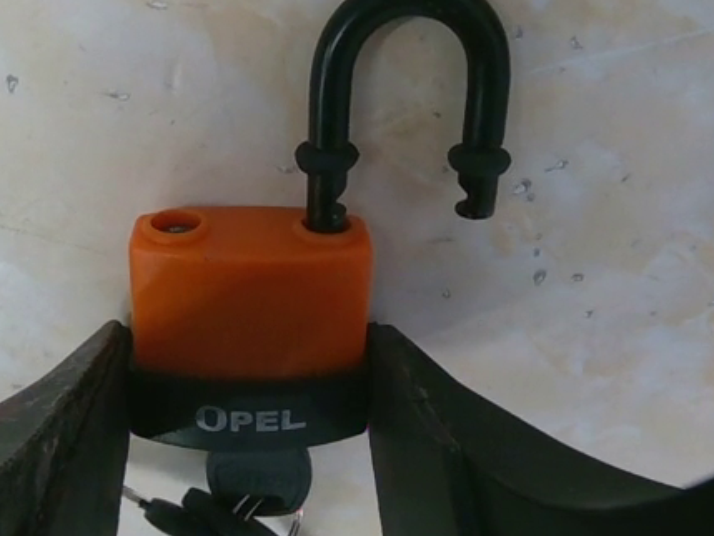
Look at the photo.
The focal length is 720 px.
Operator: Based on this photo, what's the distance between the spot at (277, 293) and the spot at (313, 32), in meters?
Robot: That's roughly 0.044 m.
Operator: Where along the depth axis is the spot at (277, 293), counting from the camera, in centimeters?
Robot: That's 12.3 cm.
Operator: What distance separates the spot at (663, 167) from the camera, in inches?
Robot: 5.3 in.
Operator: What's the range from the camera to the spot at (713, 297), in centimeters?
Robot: 15.4 cm, roughly.
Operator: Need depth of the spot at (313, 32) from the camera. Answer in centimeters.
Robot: Roughly 11.6 cm.
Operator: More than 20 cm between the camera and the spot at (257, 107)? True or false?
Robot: False
